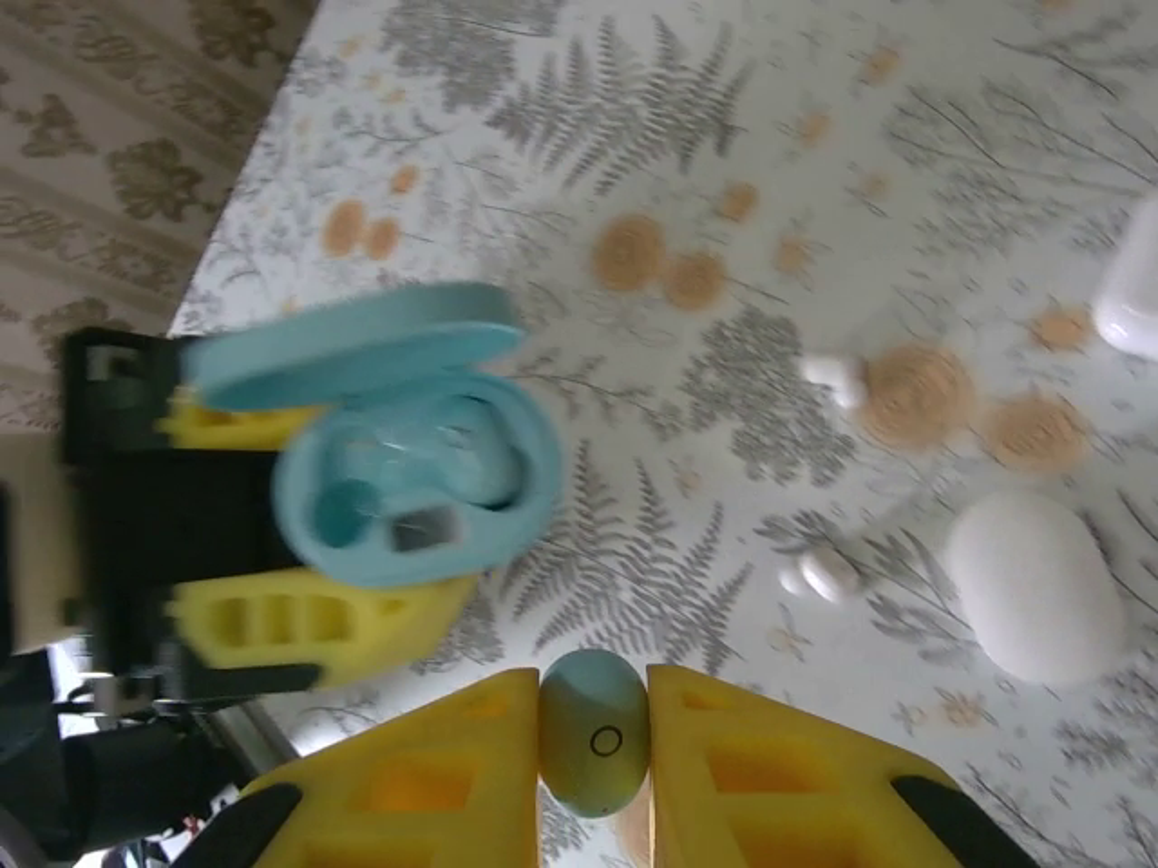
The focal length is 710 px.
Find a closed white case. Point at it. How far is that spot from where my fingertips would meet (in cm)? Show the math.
Where the fingertips would meet: at (593, 702), depth ≈ 9.3 cm
Closed white case: at (1037, 588), depth ≈ 21.0 cm
Forward = object depth - fingertip depth = 21.0 - 9.3 = 11.7 cm
Right of the fingertips ≈ 13.5 cm
Down from the fingertips ≈ 1.1 cm
Straight-line distance = √(forward² + right² + down²) = √(11.7² + 13.5² + 1.1²) = 17.9 cm
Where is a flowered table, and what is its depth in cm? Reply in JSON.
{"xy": [760, 163], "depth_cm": 31.4}
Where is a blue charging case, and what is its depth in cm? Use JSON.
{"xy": [415, 476], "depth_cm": 14.3}
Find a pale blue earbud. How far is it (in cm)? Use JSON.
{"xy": [592, 738], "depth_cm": 8.6}
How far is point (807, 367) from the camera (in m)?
0.276
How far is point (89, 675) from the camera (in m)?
0.162
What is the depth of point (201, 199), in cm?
60.0
